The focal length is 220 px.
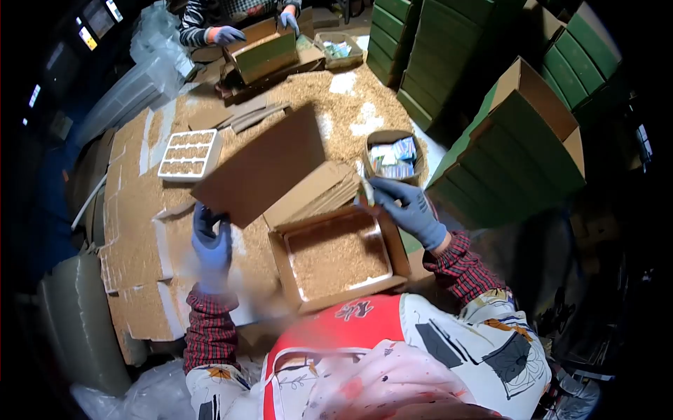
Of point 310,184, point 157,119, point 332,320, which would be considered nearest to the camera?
point 332,320

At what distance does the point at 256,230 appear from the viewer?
0.697 m

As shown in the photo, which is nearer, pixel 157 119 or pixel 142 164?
pixel 142 164

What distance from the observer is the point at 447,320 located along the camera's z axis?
245 mm

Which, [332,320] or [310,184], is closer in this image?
[332,320]

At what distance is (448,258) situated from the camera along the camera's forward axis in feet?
1.133

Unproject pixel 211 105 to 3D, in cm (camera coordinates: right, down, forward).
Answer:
(-56.9, -49.4, 81.2)

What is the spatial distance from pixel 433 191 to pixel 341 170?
30.9cm

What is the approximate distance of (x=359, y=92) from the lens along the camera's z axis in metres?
0.827

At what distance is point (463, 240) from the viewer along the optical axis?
1.129 feet

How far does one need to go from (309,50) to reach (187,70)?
172.3 centimetres

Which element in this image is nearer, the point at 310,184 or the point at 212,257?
the point at 212,257

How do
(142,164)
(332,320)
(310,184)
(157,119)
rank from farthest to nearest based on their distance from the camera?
1. (157,119)
2. (142,164)
3. (310,184)
4. (332,320)

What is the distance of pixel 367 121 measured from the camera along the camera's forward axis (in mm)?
796

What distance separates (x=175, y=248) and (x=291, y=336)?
2.339ft

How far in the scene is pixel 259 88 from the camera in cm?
74.5

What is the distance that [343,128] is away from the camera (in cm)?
78.3

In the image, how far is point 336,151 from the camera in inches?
29.62

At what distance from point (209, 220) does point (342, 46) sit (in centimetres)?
102.4

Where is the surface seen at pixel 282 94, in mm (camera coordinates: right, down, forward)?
(-200, -467, 760)

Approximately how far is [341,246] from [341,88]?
0.699 meters

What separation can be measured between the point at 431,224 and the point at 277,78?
80.2cm

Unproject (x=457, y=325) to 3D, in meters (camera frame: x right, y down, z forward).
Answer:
(0.173, 0.159, 0.229)
